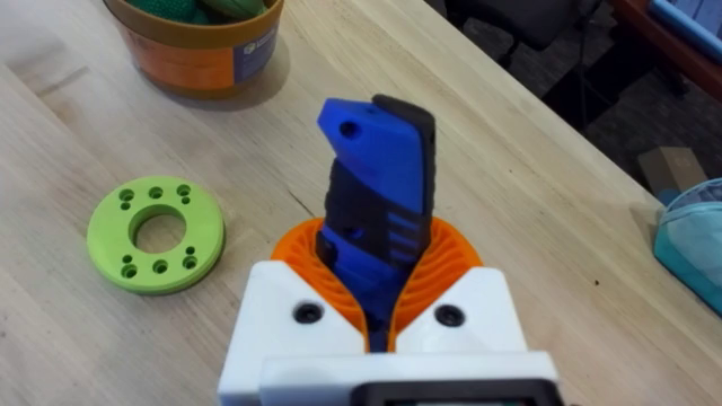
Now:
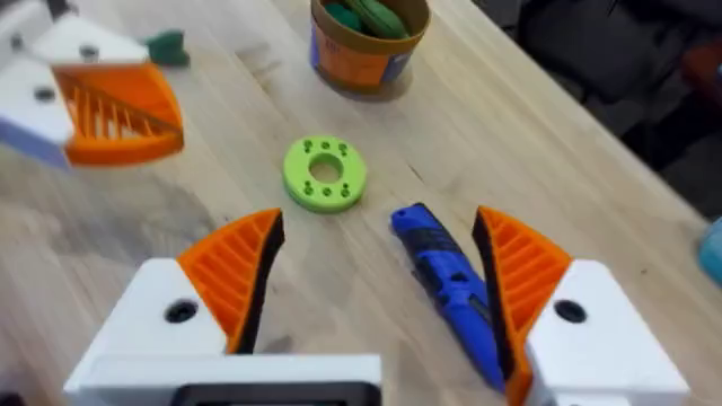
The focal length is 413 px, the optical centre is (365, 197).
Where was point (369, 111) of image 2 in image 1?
[227, 123]
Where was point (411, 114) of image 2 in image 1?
[288, 119]
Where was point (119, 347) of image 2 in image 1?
on the gripper
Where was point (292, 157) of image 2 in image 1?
[101, 222]
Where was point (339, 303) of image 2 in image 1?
out of view
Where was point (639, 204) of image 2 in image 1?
[584, 193]
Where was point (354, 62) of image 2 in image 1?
[183, 61]
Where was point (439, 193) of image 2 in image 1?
hidden
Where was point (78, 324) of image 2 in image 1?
out of view
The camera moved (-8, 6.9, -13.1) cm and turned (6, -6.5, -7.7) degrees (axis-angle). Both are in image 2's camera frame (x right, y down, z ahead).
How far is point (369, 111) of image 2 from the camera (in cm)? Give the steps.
Match in image 1: (227, 123)
Lens distortion: small
With the camera's turn undone = (227, 123) rotated by (-6, 6.5, 7.7) degrees = (287, 154)
Shift in x = 287 - 369 = -82 px
Pixels from centre = 287 - 365 = -78 px
Depth = (focal length × move right - pixels from centre × move ahead) / shift = (413 × (-8) - (-78) × (-13.1)) / (-82) = (-3304 - 1021.8) / (-82) = -4325.8 / (-82) = 52.8 cm
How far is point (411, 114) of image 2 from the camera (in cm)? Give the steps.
Match in image 1: (288, 119)
Lens distortion: small
With the camera's turn undone = (288, 119) rotated by (-6, 6.5, 7.7) degrees = (344, 158)
Shift in x = 344 - 411 = -67 px
Pixels from centre = 344 - 365 = -21 px
Depth = (focal length × move right - pixels from centre × move ahead) / shift = (413 × (-8) - (-21) × (-13.1)) / (-67) = (-3304 - 275.1) / (-67) = -3579.1 / (-67) = 53.4 cm
